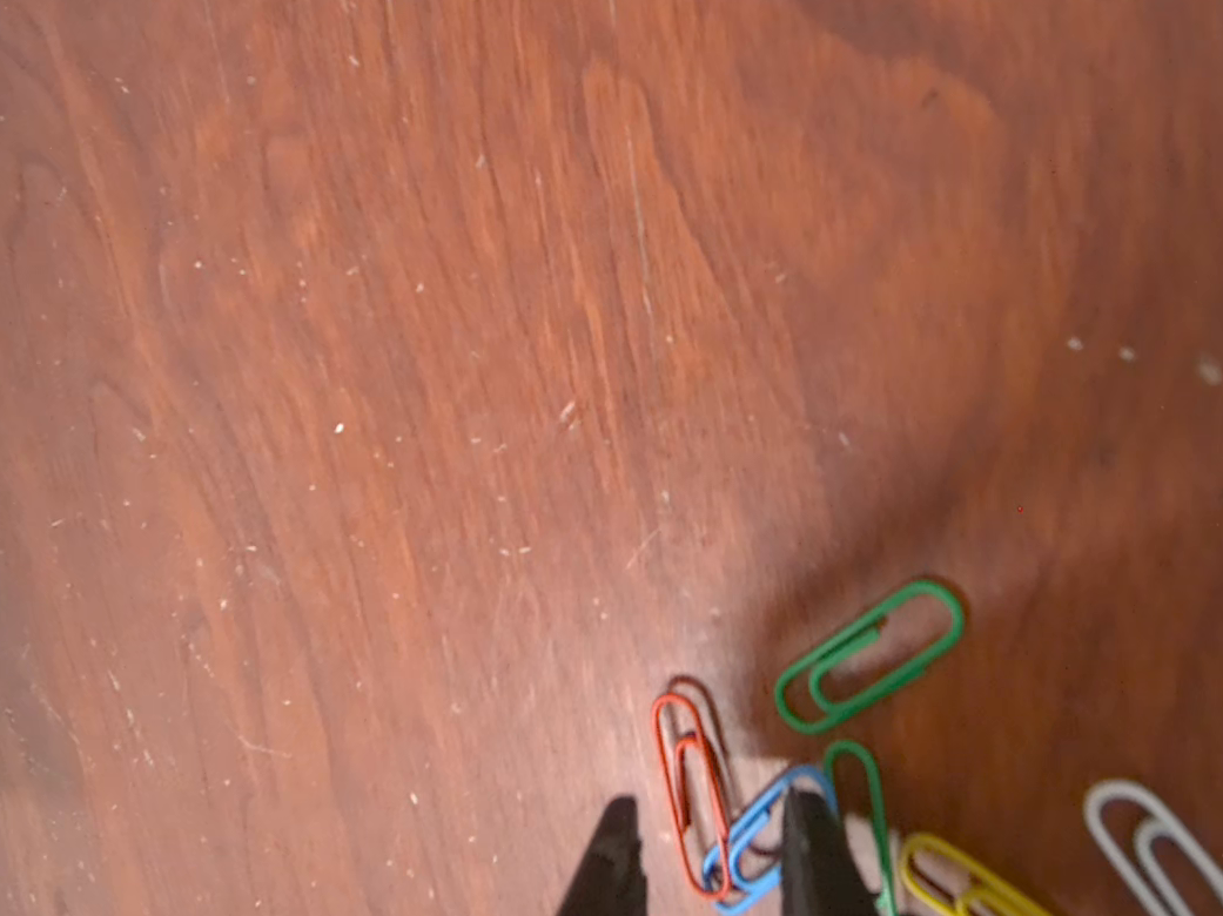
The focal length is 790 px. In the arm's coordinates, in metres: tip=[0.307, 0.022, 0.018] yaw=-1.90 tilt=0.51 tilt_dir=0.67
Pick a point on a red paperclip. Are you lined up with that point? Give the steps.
Red paperclip: at (693, 787)
Going straight down, the gripper lands at: (760, 790)
Gap right in the image ≈ -0.010 m
Gap up in the image ≈ -0.002 m
Image right, in the arm's axes = (cos(yaw), sin(yaw)) = (cos(-1.90), sin(-1.90)) = (-0.323, -0.946)
Image up, in the arm's axes = (-sin(yaw), cos(yaw)) = (0.946, -0.323)
Move = gap right × image right + gap up × image up = -0.010 × (-0.323, -0.946) + (-0.002) × (0.946, -0.323) = (0.001, 0.010) m
Goal = tip + move = (0.307, 0.022) + (0.001, 0.010) = (0.308, 0.032) m
Distance to move = √(0.001² + 0.010²) = 0.010 m
Lined up (within 0.02 m)? 0.010 < 0.02, so yes
